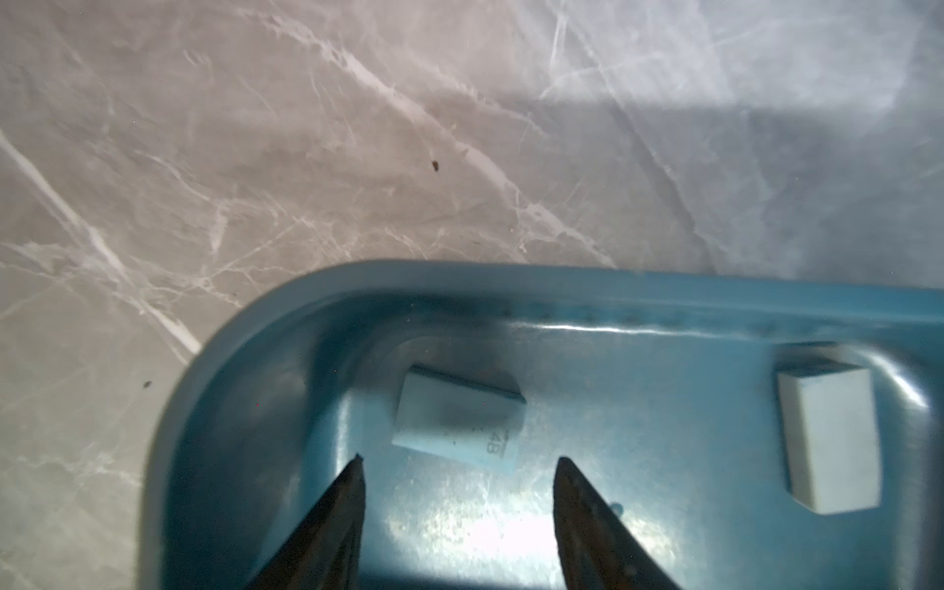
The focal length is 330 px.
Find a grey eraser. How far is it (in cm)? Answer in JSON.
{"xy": [830, 439], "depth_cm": 11.2}
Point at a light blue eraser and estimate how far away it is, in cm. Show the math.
Pixel: (457, 413)
Edge pixels: (398, 404), (519, 435)
Span in the image = sqrt((519 - 398)^2 + (435 - 404)^2) = 125 px
Real span: about 4.3 cm
Distance = focal length * real span / span in the image = 330 * 4.3 / 125 = 11.4 cm
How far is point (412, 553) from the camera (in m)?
0.127
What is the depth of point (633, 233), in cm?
12.3
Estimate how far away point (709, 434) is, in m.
0.121
